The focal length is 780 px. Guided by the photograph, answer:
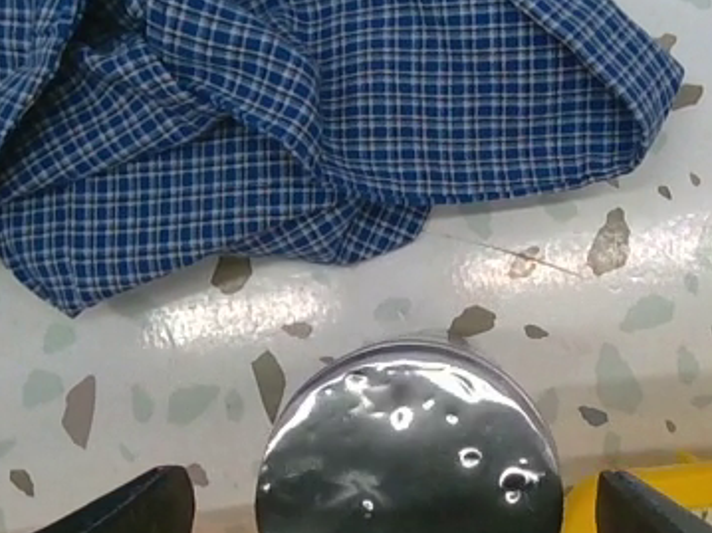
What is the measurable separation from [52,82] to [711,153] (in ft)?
0.73

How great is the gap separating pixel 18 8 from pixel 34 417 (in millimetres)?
146

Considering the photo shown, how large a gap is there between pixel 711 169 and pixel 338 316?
0.15 m

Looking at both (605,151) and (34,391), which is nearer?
(605,151)

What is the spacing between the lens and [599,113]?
25.3 centimetres

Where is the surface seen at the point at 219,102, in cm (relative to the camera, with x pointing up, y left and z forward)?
(4.7, 3.9, 23.7)

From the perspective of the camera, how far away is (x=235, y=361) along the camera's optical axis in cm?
29.5

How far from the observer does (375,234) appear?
0.928ft

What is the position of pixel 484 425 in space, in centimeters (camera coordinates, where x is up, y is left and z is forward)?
(-2.8, -2.3, 13.4)

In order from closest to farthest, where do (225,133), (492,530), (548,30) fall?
(492,530) < (548,30) < (225,133)

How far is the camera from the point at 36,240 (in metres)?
0.27

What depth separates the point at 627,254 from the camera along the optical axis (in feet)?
0.91

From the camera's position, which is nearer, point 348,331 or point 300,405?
point 300,405

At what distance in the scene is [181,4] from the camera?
230 millimetres

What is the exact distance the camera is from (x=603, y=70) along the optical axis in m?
0.23

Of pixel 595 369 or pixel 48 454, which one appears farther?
pixel 48 454

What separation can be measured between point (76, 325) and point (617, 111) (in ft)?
0.69

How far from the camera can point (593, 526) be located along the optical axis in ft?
0.70

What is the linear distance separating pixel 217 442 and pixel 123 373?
0.04 metres

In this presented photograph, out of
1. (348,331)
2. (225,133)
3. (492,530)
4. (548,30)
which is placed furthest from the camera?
(348,331)

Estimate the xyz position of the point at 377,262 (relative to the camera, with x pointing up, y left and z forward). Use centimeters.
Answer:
(0.1, -0.9, 29.0)

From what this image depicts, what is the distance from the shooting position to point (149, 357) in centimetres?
29.9

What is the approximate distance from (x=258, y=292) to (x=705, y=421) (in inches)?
6.80
